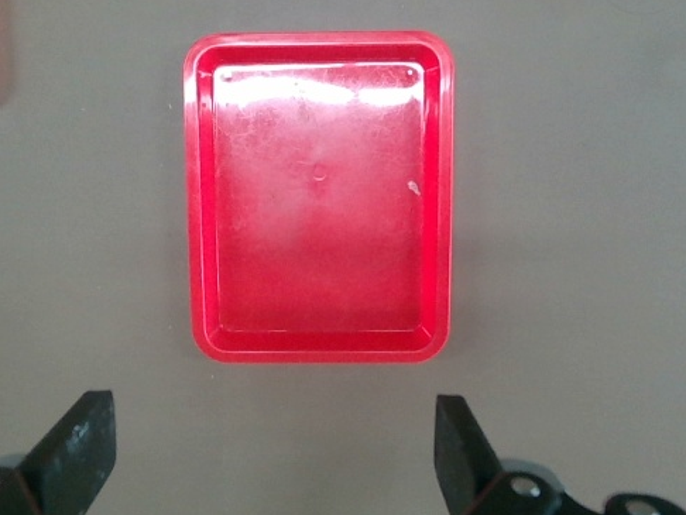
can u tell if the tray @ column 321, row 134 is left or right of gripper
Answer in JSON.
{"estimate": "right"}
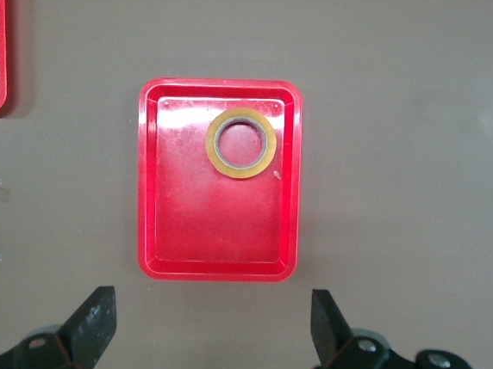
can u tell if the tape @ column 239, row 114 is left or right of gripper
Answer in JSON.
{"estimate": "right"}
